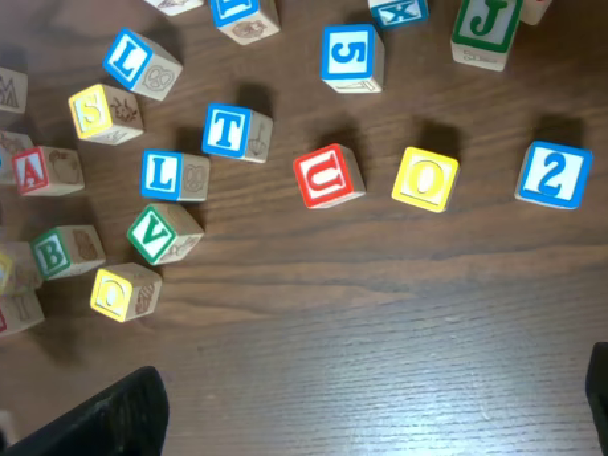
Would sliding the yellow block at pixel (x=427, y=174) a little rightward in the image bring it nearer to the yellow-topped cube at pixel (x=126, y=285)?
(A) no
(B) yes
(A) no

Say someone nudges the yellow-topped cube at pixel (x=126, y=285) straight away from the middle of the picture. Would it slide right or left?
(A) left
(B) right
(A) left

